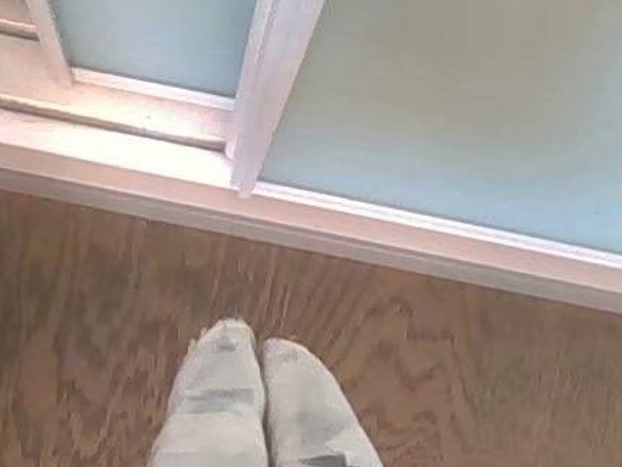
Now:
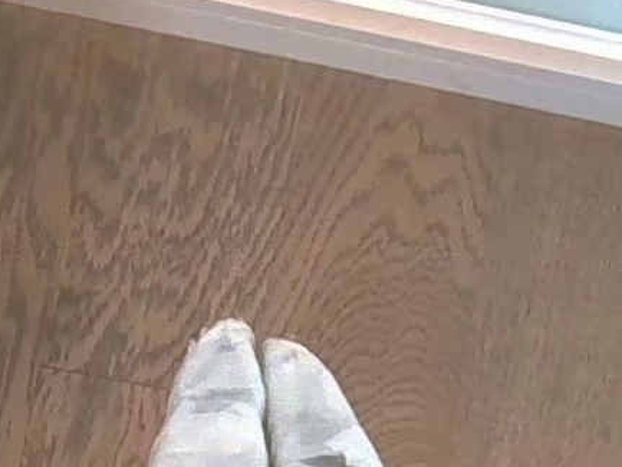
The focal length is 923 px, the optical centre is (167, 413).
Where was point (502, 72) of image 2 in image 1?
[491, 268]
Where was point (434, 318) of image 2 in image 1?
out of view
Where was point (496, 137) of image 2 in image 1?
[486, 323]
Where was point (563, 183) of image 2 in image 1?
[553, 369]
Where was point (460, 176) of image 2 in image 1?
[449, 362]
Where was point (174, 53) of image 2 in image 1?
[162, 240]
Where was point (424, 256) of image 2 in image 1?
[413, 444]
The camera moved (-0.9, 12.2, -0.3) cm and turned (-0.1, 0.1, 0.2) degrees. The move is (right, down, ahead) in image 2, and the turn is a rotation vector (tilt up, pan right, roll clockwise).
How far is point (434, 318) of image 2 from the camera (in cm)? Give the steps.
Match in image 1: out of view, so can't triangulate
Depth ≈ 60.7 cm
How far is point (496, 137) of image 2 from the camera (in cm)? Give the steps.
Match in image 1: (486, 323)
Lens distortion: small
With the camera's turn undone = (486, 323) rotated by (0.1, -0.1, -0.2) degrees = (484, 320)
Parallax in y = 320 - 137 = 183 px
Pixels from centre = 320 - 413 = -93 px
Depth = (focal length · move down - pixels from centre · move ahead) / parallax = (923 · 12.2 - (-93) · (-0.3)) / 183 = (11260.6 - 27.9) / 183 = 11232.7 / 183 = 61.4 cm
